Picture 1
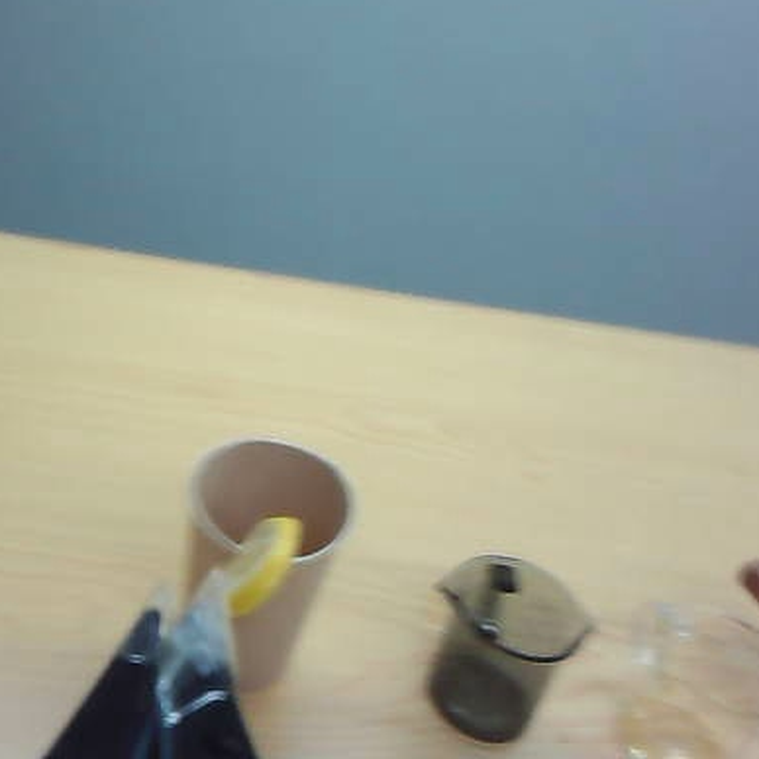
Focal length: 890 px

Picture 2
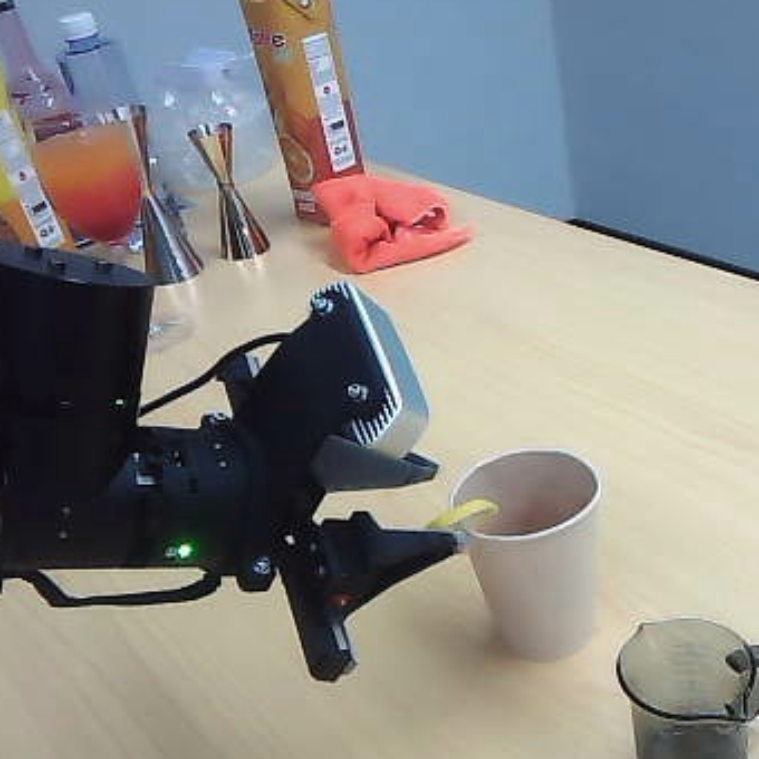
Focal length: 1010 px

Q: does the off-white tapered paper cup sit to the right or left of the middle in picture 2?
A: right
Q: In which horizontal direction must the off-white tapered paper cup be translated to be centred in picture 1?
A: right
